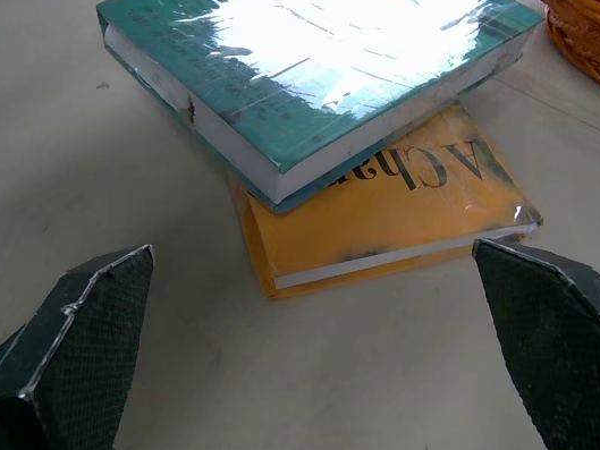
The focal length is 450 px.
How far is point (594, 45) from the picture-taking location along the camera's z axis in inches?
12.27

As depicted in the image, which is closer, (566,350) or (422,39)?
(566,350)

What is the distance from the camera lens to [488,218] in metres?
0.212

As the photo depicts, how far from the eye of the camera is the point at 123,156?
0.210 m

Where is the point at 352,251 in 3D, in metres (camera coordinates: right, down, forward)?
(0.021, 0.010, 0.184)

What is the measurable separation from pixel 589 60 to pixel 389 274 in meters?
0.253

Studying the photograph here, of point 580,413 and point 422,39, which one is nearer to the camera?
point 580,413

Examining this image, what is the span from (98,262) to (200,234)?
11.1 centimetres

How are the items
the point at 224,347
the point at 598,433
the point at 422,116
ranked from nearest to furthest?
the point at 598,433 → the point at 224,347 → the point at 422,116

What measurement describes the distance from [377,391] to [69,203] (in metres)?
0.149

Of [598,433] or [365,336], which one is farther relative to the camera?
[365,336]

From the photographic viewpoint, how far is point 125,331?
8.2 cm

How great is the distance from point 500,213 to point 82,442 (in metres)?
0.201

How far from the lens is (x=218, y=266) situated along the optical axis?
0.185m

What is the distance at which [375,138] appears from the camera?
0.202 m

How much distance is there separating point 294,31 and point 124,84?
99 millimetres

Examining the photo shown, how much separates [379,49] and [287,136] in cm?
8.6

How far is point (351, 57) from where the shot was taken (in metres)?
0.208

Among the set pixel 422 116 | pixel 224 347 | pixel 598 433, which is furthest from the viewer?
pixel 422 116

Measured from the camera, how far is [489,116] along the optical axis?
0.286 metres

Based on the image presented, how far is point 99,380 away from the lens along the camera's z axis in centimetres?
7.1

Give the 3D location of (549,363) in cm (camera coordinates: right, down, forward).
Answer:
(4.1, 2.3, 7.7)

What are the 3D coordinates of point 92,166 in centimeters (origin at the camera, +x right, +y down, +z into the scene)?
(-9.8, -2.8, 20.4)
